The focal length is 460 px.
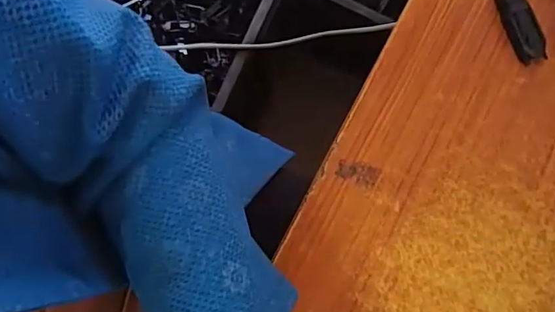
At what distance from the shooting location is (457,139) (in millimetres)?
359

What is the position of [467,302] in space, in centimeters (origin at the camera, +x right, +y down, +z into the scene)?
(14.2, 10.9, 34.0)

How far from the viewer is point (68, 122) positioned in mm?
238

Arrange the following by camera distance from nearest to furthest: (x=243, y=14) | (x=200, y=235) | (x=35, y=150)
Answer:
1. (x=35, y=150)
2. (x=200, y=235)
3. (x=243, y=14)

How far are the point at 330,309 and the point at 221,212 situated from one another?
0.133 m

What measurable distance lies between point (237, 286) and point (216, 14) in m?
0.634

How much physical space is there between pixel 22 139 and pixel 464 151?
299mm

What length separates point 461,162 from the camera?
0.356 m

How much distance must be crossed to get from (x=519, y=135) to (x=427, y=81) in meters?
0.085

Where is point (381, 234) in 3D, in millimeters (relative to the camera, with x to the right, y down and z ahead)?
(81, 60, 353)

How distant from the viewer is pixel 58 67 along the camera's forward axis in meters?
0.218

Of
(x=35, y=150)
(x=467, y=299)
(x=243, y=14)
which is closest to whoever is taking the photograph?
(x=35, y=150)

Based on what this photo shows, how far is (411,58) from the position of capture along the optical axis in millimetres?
373

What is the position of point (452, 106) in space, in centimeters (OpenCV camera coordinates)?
(14.3, -4.1, 36.4)

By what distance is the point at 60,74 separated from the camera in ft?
0.724

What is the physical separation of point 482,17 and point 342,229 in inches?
8.44

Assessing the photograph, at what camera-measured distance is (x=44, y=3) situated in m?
0.207

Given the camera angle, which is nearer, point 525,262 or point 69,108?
point 69,108

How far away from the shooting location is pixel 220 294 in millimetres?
252

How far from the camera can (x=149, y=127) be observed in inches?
10.02

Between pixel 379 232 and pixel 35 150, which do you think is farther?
pixel 379 232

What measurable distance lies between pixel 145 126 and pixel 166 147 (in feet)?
0.060

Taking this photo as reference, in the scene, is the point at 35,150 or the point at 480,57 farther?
the point at 480,57
